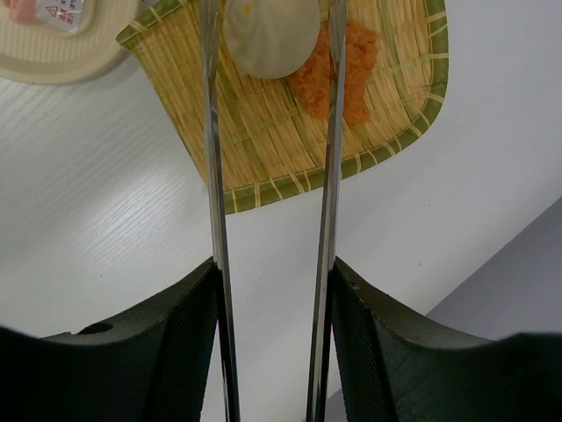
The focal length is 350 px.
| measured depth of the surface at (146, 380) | 0.063 m |
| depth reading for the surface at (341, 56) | 0.222 m |
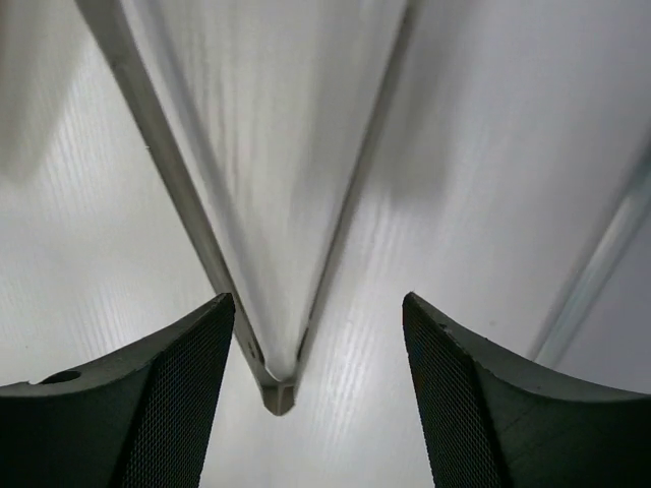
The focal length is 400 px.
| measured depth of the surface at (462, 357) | 0.089 m |
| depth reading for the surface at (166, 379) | 0.086 m |
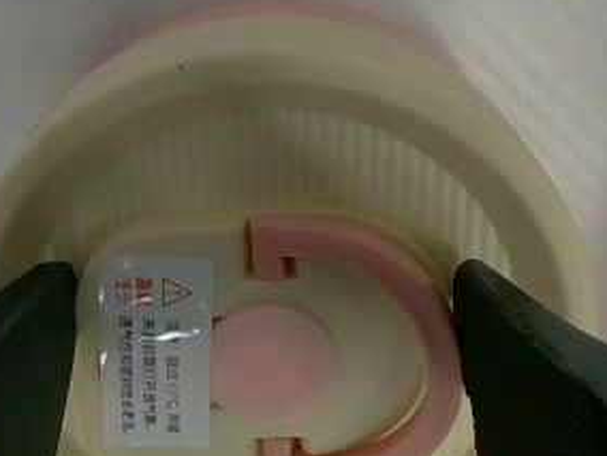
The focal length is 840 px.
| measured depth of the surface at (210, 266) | 0.139 m |
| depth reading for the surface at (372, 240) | 0.137 m |
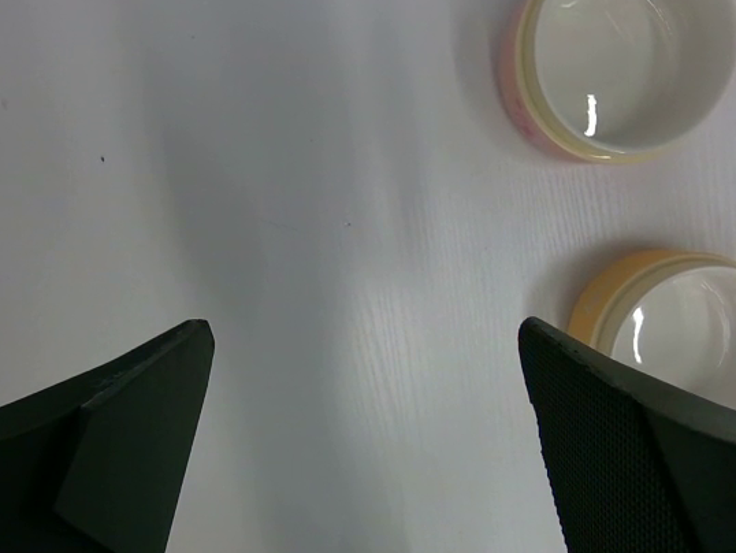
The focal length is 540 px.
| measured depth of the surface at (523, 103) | 0.288 m |
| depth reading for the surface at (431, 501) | 0.363 m |
